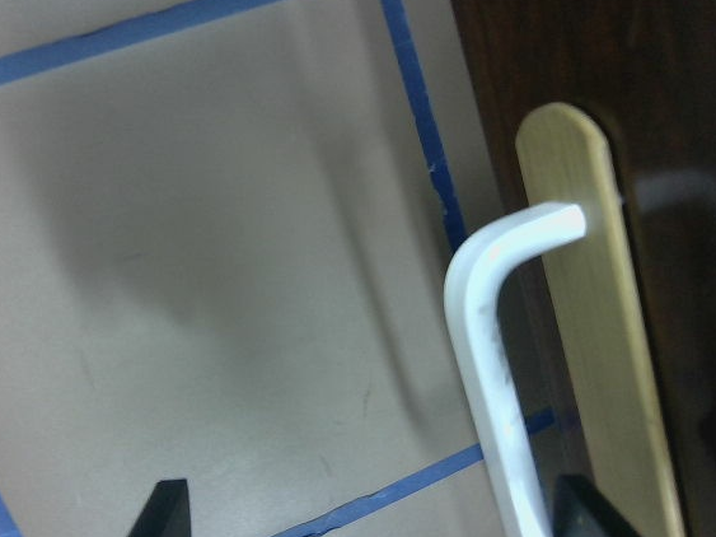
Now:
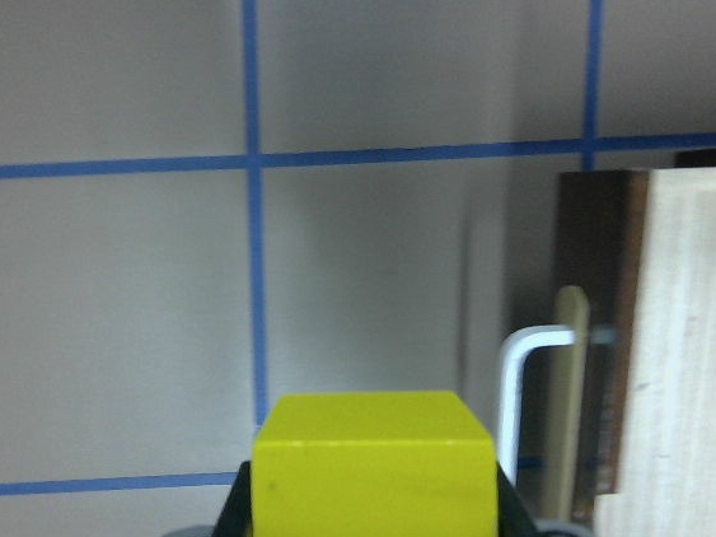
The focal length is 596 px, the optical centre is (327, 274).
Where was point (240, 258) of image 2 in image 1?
out of view
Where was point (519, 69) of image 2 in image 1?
out of view
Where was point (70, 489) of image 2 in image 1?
out of view
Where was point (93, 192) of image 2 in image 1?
out of view
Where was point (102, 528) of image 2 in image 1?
out of view
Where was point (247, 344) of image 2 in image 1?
out of view
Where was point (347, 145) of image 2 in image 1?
out of view
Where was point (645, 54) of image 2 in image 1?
out of view
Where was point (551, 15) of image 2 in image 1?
out of view
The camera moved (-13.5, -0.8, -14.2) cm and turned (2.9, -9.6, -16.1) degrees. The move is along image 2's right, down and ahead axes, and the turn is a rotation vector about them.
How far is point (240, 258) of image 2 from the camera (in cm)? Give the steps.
Same point in image 1: out of view, so can't triangulate
Depth ≈ 41.7 cm
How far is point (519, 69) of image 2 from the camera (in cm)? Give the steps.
Same point in image 1: out of view, so can't triangulate
Depth ≈ 39.4 cm
